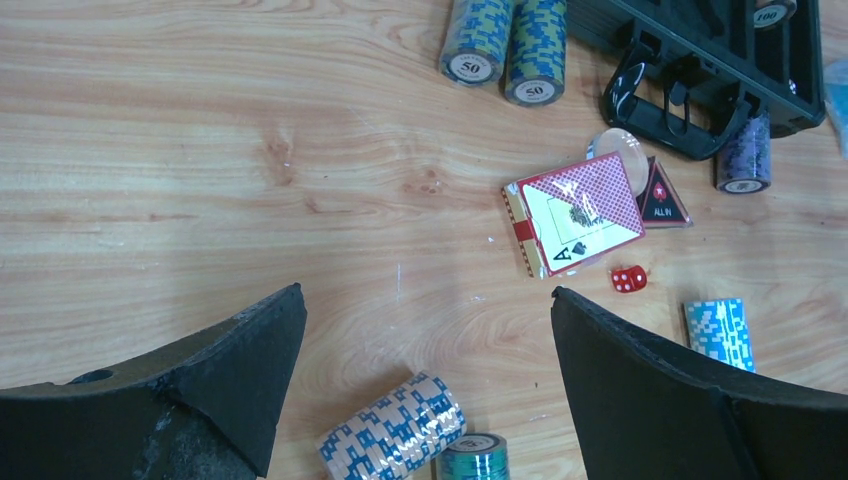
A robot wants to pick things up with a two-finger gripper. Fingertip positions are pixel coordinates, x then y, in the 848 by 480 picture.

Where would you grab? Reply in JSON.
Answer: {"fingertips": [[593, 298], [650, 264]]}

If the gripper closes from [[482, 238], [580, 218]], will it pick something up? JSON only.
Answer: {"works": false, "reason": "finger_hits_object"}

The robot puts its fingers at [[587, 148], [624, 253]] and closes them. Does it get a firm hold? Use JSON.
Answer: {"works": true}

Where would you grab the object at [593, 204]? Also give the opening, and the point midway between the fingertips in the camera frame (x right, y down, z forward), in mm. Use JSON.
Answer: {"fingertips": [[546, 159], [587, 277]], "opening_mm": 89, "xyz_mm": [96, -18, 308]}

